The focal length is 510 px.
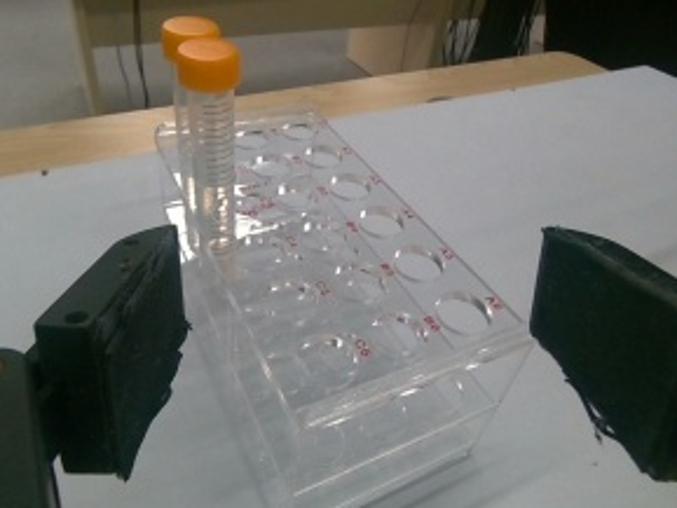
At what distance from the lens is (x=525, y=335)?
0.155m

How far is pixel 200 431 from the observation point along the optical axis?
7.60 inches

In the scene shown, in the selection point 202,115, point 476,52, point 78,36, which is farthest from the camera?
point 476,52

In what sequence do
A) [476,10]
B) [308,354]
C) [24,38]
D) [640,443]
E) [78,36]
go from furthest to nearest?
[24,38] > [476,10] > [78,36] > [308,354] > [640,443]

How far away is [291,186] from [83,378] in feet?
0.471

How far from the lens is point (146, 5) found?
1.305m

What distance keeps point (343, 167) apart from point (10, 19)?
112.20 inches

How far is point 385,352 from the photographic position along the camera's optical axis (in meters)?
0.147

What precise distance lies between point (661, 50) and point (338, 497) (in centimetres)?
128.3

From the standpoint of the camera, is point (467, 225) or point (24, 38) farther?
point (24, 38)

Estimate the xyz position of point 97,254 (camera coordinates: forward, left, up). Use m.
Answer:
(0.258, 0.126, 0.000)

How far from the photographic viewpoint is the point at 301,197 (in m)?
0.198

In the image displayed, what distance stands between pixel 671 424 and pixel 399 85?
48.1cm

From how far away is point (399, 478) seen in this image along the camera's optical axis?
0.189m

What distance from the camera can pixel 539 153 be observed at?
393mm

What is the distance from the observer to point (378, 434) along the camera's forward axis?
166 mm

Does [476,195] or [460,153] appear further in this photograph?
[460,153]

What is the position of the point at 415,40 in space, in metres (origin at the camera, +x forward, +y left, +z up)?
(1.766, -0.264, 0.735)

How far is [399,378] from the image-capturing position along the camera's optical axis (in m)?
0.138

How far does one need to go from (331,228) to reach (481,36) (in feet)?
4.845

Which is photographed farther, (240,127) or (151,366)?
(240,127)

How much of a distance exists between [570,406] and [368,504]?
0.330 feet

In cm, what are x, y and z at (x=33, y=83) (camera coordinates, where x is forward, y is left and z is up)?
(185.5, 116.2, 65.3)
